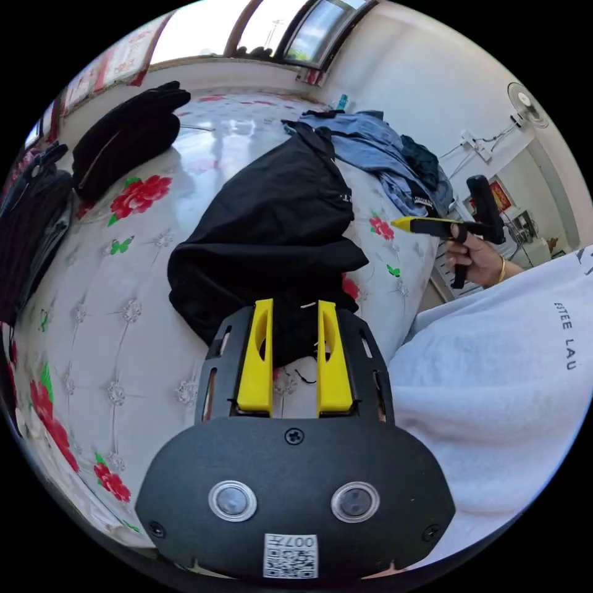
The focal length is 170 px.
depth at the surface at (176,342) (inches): 6.7
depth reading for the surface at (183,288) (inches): 7.1
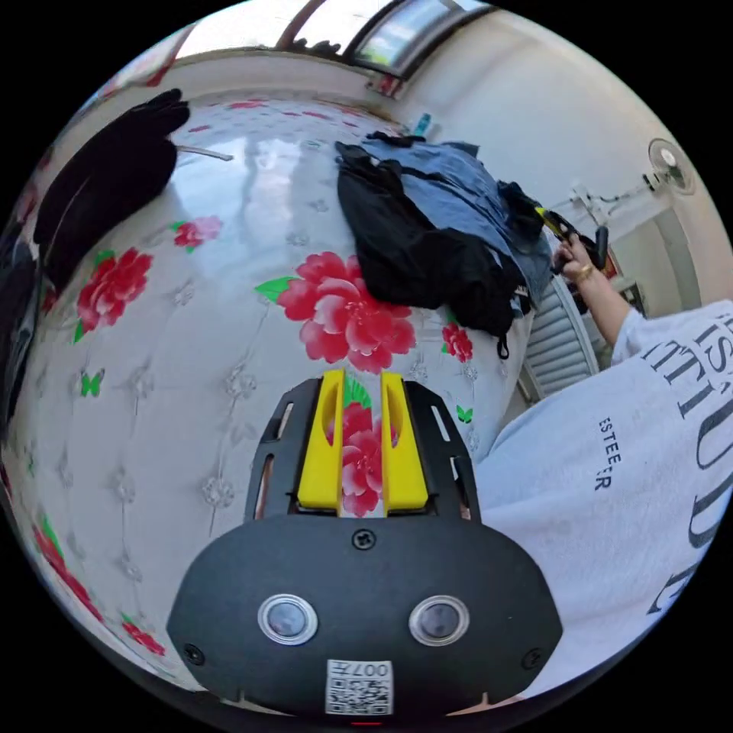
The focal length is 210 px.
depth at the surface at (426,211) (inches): 17.1
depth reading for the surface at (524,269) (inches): 20.7
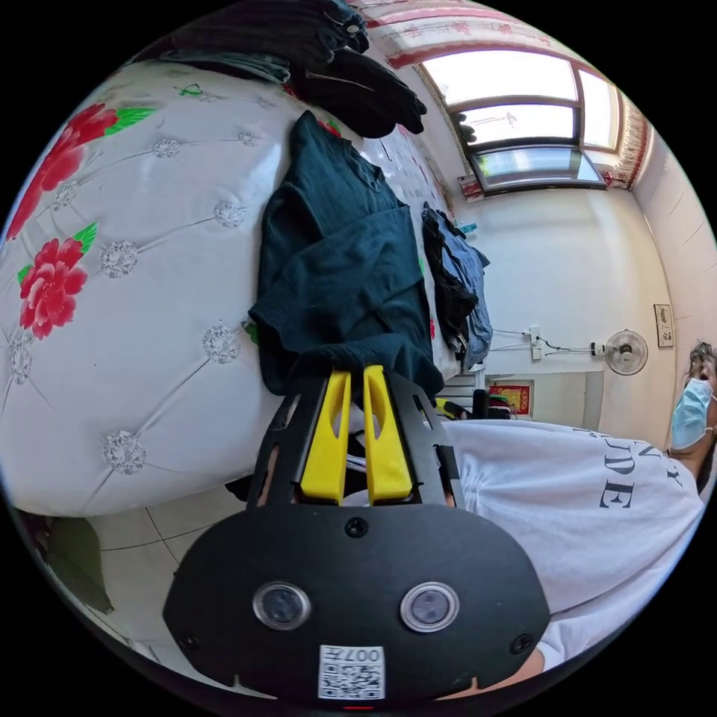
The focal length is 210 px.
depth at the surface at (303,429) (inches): 3.1
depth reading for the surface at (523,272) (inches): 57.4
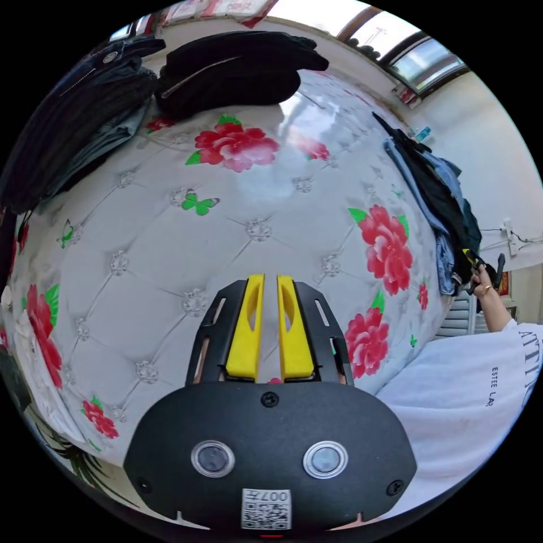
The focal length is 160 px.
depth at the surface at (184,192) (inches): 6.7
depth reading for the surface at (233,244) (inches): 7.1
